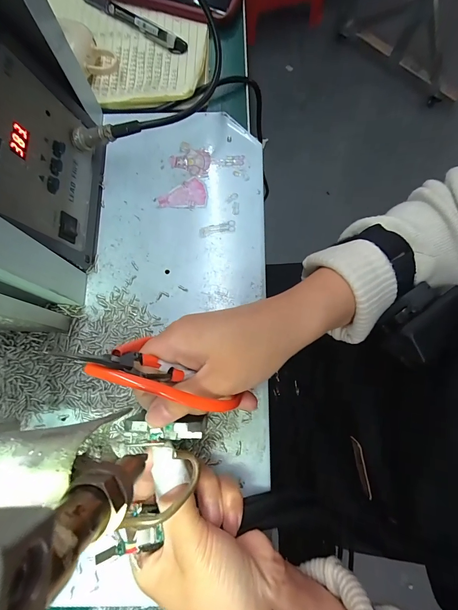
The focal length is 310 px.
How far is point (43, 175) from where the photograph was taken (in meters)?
0.216

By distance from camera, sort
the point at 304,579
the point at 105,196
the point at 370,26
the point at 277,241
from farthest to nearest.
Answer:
the point at 277,241, the point at 370,26, the point at 105,196, the point at 304,579

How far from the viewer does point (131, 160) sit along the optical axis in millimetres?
280

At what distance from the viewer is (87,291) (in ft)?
0.832

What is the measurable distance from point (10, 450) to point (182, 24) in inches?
16.28

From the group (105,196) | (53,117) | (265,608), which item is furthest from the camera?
(105,196)

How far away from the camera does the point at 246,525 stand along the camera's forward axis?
0.188 metres

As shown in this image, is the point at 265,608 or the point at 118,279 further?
the point at 118,279

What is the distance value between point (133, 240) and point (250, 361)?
15.4 cm

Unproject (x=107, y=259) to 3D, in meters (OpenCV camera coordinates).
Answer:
(-0.103, -0.039, 0.260)

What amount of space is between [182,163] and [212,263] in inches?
3.94

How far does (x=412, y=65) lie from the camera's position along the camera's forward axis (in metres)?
1.144

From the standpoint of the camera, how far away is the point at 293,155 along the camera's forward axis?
4.962 feet

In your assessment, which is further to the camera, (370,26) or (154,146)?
(370,26)

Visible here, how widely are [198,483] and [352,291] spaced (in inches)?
6.12

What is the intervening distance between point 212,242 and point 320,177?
1606 millimetres

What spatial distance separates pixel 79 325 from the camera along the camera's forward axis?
0.808ft

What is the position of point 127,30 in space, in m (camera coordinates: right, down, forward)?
(-0.108, -0.293, 0.325)

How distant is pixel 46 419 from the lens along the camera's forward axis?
0.232 meters

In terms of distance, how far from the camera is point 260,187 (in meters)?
0.272

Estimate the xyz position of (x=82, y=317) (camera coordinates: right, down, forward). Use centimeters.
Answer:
(-11.8, 1.0, 24.8)

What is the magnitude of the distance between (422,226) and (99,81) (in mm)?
334

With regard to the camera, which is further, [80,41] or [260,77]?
[260,77]
